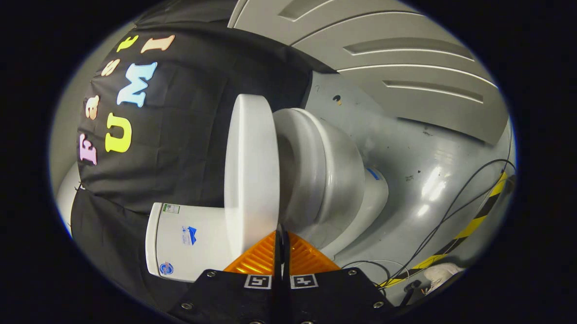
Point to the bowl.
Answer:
(339, 189)

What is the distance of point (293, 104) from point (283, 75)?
0.854 feet

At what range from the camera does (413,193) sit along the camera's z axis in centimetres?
35.0

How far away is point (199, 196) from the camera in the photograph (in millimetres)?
1080

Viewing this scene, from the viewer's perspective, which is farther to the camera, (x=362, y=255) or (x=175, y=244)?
(x=362, y=255)

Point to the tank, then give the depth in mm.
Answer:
[187, 239], 367 mm

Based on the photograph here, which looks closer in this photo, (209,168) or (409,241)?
(409,241)

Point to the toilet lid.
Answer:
(251, 172)

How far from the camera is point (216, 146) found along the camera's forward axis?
0.993 metres

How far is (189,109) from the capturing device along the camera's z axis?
2.721 feet

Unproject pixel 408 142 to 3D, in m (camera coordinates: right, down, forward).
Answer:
(0.381, -0.074, 0.399)

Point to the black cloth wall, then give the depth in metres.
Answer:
[182, 145], 0.906 metres

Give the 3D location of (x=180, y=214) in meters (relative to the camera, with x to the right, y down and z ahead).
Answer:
(-0.380, 0.211, 0.443)

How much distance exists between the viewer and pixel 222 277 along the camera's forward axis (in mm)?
58

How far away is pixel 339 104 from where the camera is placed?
27.82 inches

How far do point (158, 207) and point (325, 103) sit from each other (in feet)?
3.094

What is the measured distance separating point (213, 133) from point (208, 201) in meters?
0.615

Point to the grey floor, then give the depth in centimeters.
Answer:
(407, 155), 39.7 centimeters

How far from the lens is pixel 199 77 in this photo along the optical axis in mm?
764

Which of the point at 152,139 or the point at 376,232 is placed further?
the point at 152,139

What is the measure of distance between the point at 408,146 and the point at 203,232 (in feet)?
2.388

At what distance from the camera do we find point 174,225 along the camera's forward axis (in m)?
0.392

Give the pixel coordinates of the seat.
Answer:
(305, 160)
